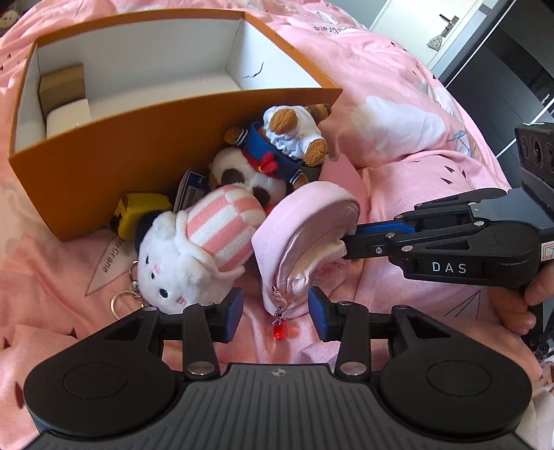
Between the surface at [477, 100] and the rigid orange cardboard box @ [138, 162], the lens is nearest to the rigid orange cardboard box @ [138, 162].
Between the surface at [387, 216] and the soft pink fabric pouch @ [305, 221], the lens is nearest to the soft pink fabric pouch @ [305, 221].
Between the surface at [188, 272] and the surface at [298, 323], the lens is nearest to the surface at [188, 272].
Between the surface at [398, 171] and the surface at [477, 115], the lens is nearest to the surface at [398, 171].
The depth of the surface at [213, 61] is 312 mm.
